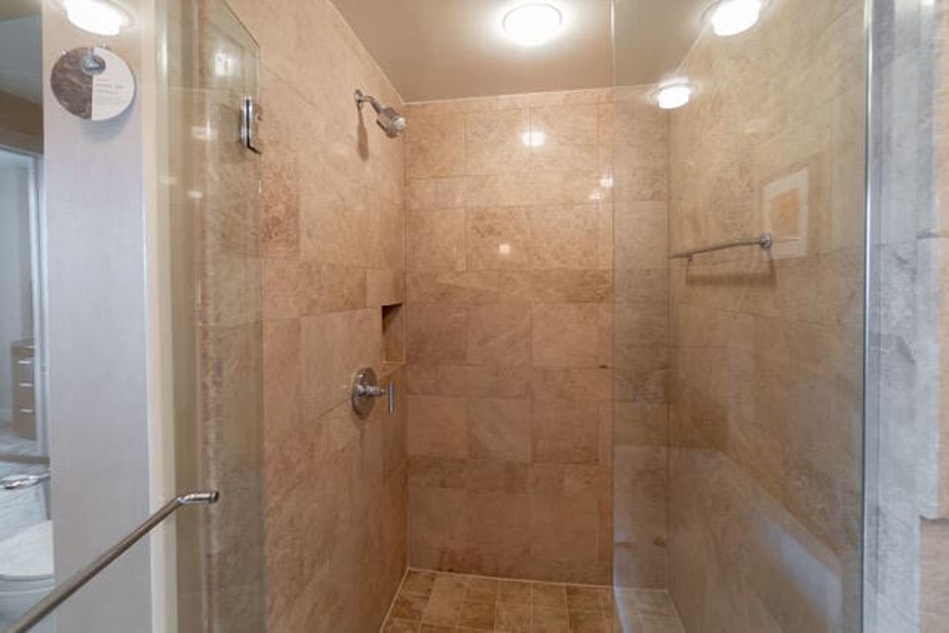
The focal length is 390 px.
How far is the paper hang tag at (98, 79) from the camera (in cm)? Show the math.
Endpoints: (49, 84), (135, 84)
Actual size ≈ 13.0 cm
Size in pixels = 135 − 49 = 86 px
Distance from the camera = focal length × actual size ÷ size in pixels = 390 × 13.0 ÷ 86 = 59.0 cm
